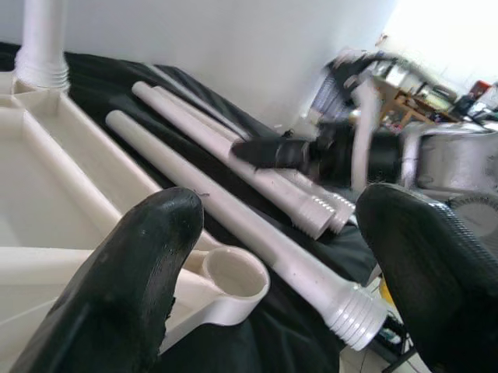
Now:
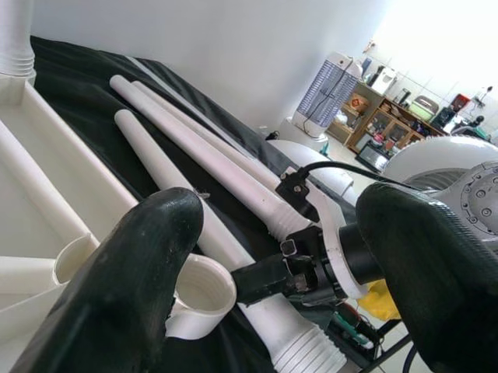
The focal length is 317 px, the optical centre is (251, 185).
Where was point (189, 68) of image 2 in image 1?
[204, 72]
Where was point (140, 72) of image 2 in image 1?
[159, 78]
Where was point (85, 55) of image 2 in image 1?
[107, 65]
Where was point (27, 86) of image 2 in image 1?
[62, 97]
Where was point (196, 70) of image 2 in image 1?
[211, 73]
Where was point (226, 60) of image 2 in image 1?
[240, 61]
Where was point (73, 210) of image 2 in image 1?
[114, 207]
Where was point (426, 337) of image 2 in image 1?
on the gripper
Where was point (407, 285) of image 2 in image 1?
on the gripper
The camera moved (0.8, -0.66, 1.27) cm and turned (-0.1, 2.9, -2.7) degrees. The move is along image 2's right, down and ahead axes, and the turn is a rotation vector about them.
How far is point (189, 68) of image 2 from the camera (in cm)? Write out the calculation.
Same point in image 1: (204, 72)
Lens distortion: small
Corrected for the turn = (204, 72) rotated by (0.1, -2.9, 2.7) degrees = (193, 68)
Disparity in x = 193 - 189 = 4 px, too small to triangulate
Depth: about 82.3 cm
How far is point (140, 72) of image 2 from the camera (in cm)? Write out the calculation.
Same point in image 1: (159, 78)
Lens distortion: small
Corrected for the turn = (159, 78) rotated by (0.1, -2.9, 2.7) degrees = (147, 71)
Disparity in x = 147 - 140 = 7 px, too small to triangulate
Depth: about 65.2 cm
